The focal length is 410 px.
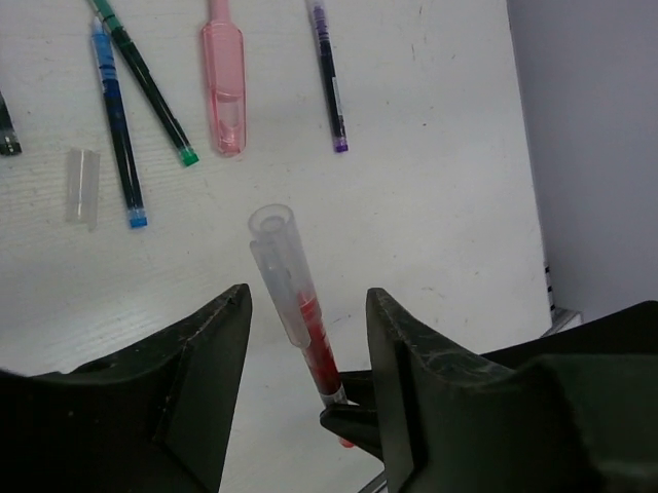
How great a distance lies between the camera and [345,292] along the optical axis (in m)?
0.342

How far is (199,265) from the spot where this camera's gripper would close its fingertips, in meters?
0.141

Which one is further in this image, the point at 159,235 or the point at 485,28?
the point at 485,28

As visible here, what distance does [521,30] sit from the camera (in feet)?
1.723

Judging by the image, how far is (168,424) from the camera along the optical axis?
7.2 centimetres

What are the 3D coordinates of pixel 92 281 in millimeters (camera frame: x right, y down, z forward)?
(-132, 18, 231)

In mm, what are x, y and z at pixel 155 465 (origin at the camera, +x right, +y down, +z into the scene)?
(-30, 39, 71)

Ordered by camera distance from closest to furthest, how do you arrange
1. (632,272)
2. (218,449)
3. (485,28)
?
(218,449) < (485,28) < (632,272)

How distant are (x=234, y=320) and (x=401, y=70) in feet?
1.087

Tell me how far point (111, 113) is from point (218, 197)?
0.080 meters

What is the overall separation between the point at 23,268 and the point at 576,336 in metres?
0.259

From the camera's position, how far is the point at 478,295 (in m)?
0.453

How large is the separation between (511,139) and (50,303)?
494 mm

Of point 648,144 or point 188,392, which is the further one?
point 648,144

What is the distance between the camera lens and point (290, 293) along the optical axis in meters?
0.116

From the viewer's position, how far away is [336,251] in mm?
335

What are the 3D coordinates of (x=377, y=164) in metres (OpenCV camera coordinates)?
(0.050, -0.076, 0.360)

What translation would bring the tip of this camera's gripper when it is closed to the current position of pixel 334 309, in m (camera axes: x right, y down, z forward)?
(0.016, 0.032, 0.185)

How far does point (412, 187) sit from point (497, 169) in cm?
14.9

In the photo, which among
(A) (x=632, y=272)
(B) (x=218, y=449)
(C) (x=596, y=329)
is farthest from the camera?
(A) (x=632, y=272)

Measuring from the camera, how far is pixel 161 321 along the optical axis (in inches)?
10.03

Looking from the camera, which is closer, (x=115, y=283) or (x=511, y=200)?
(x=115, y=283)

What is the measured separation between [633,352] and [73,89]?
284mm

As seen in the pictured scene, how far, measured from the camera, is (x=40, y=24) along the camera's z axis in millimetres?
214

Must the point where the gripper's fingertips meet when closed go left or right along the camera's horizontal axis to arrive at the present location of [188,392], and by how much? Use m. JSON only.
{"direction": "left", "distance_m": 0.022}

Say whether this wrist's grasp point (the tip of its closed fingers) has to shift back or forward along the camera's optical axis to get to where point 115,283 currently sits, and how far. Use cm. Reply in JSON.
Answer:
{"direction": "forward", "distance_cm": 8.9}

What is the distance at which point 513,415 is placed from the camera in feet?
0.133
